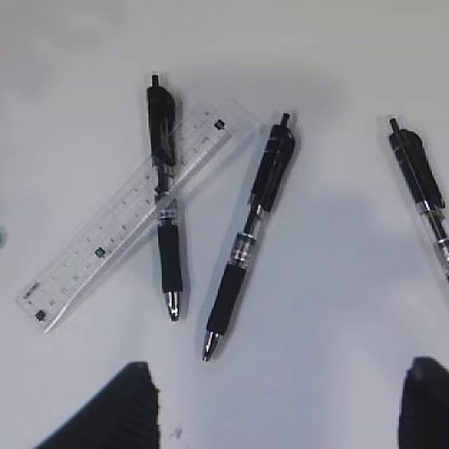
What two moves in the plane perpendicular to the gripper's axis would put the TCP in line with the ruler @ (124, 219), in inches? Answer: Move the gripper 3.2 in to the left and 2.0 in down.
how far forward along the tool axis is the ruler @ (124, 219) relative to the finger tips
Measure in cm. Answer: Approx. 22.3 cm.
